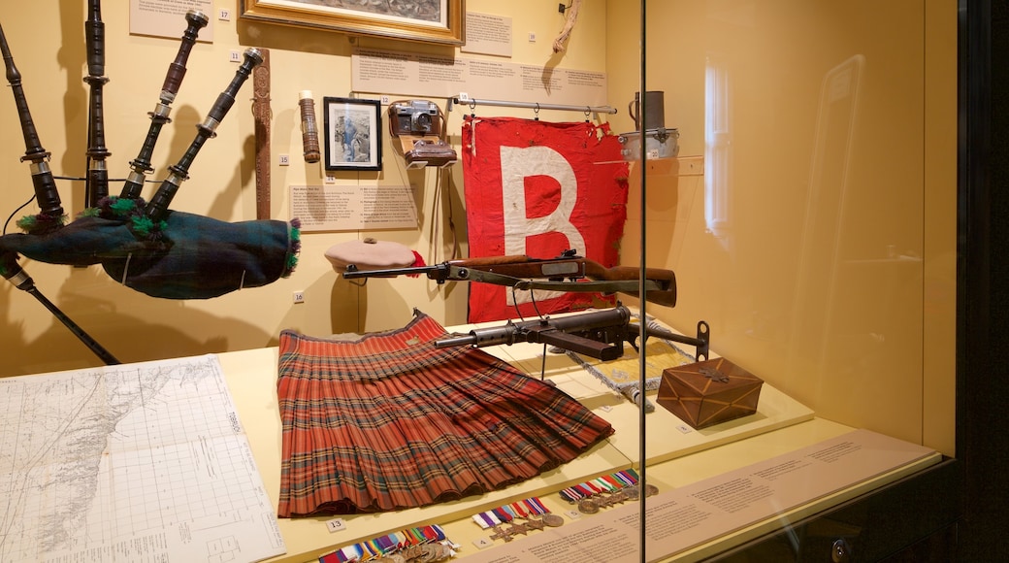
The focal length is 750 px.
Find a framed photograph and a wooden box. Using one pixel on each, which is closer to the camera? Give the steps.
Framed photograph: at (352, 133), depth: about 250.5 cm
Wooden box: at (708, 391), depth: about 153.5 cm
Comparison: 153.5 < 250.5
Closer: wooden box
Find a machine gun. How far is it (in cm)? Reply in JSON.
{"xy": [543, 275], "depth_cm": 215.5}
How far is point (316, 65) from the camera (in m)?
2.442
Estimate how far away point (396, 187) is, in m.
2.604
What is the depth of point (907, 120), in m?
1.430
